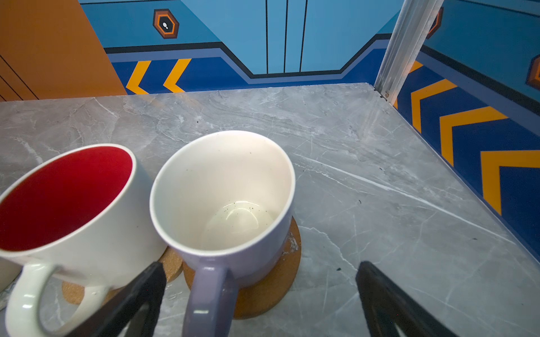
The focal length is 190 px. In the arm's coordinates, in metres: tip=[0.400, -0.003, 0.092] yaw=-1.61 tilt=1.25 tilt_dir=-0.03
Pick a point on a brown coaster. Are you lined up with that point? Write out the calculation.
Brown coaster: pixel (271, 286)
Spot straight below the gripper: (264, 304)
Error right in the picture ≈ 0.006 m
Error up in the picture ≈ 0.012 m
Picture right, in the arm's axes = (cos(yaw), sin(yaw)) = (cos(-1.61), sin(-1.61)) = (-0.039, -0.999)
Picture up, in the arm's axes = (-sin(yaw), cos(yaw)) = (0.999, -0.039)
Move = error right * picture right + error up * picture up = 0.006 * (-0.039, -0.999) + 0.012 * (0.999, -0.039) = (0.012, -0.006) m
Goal = tip + move = (0.400, -0.003) + (0.012, -0.006) = (0.412, -0.009) m
Length of the move = sqrt(0.012^2 + (-0.006)^2) = 0.013 m
Lined up (within 0.02 m)? 0.013 < 0.02, so yes
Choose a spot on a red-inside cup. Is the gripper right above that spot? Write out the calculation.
Red-inside cup: pixel (67, 204)
Spot straight below the gripper: (264, 304)
Error right in the picture ≈ -0.168 m
Error up in the picture ≈ 0.062 m
Picture right, in the arm's axes = (cos(yaw), sin(yaw)) = (cos(-1.61), sin(-1.61)) = (-0.039, -0.999)
Picture up, in the arm's axes = (-sin(yaw), cos(yaw)) = (0.999, -0.039)
Move = error right * picture right + error up * picture up = -0.168 * (-0.039, -0.999) + 0.062 * (0.999, -0.039) = (0.068, 0.165) m
Goal = tip + move = (0.400, -0.003) + (0.068, 0.165) = (0.468, 0.162) m
Length of the move = sqrt(0.068^2 + 0.165^2) = 0.178 m
Lined up (within 0.02 m)? 0.178 >= 0.02, so no
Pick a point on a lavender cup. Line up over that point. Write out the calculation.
Lavender cup: pixel (222, 189)
Spot straight below the gripper: (264, 304)
Error right in the picture ≈ -0.038 m
Error up in the picture ≈ 0.079 m
Picture right, in the arm's axes = (cos(yaw), sin(yaw)) = (cos(-1.61), sin(-1.61)) = (-0.039, -0.999)
Picture up, in the arm's axes = (-sin(yaw), cos(yaw)) = (0.999, -0.039)
Move = error right * picture right + error up * picture up = -0.038 * (-0.039, -0.999) + 0.079 * (0.999, -0.039) = (0.080, 0.035) m
Goal = tip + move = (0.400, -0.003) + (0.080, 0.035) = (0.480, 0.032) m
Length of the move = sqrt(0.080^2 + 0.035^2) = 0.087 m
Lined up already (within 0.02 m)? 0.087 >= 0.02, so no
